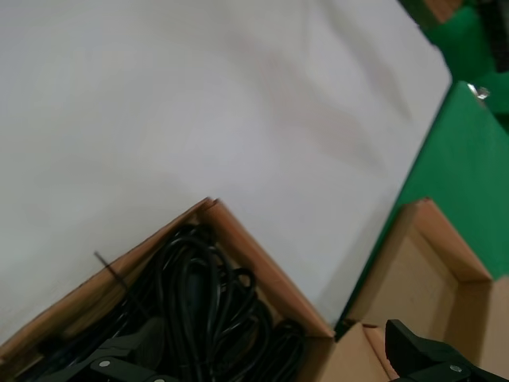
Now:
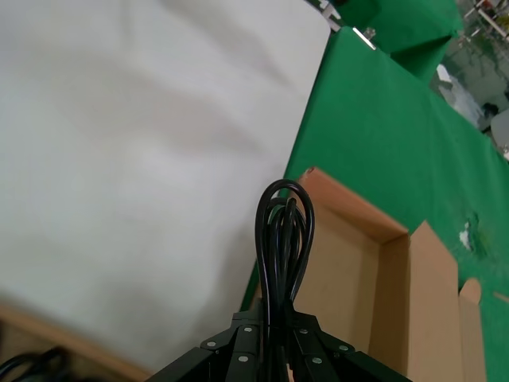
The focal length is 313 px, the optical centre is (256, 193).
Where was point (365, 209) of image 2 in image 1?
[460, 247]
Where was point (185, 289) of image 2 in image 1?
[319, 262]
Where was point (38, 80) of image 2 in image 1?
[248, 68]
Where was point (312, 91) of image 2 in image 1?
[427, 131]
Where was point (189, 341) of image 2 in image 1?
[316, 302]
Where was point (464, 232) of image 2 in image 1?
out of view
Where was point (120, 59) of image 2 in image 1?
[299, 65]
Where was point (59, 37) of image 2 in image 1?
[264, 37]
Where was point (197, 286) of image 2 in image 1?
[327, 263]
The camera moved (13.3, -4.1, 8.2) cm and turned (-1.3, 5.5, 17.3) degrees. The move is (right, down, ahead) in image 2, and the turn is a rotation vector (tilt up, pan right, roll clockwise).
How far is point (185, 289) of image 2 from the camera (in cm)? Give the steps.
In image 1: (319, 262)
Lens distortion: small
Corrected for the turn = (319, 262) rotated by (1.3, -5.5, -17.3) degrees = (305, 237)
Parallax in x = 305 − 185 = 120 px
Pixels from centre = 305 − 256 = 49 px
Depth = (focal length × move right − pixels from centre × move ahead) / parallax = (313 × 13.3 − 49 × 8.2) / 120 = (4162.9 − 401.8) / 120 = 3761.1 / 120 = 31.3 cm
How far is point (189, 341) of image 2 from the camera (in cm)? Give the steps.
In image 1: (316, 302)
Lens distortion: small
Corrected for the turn = (316, 302) rotated by (1.3, -5.5, -17.3) degrees = (313, 275)
Parallax in x = 313 − 189 = 124 px
Pixels from centre = 313 − 256 = 57 px
Depth = (focal length × move right − pixels from centre × move ahead) / parallax = (313 × 13.3 − 57 × 8.2) / 124 = (4162.9 − 467.4) / 124 = 3695.5 / 124 = 29.8 cm
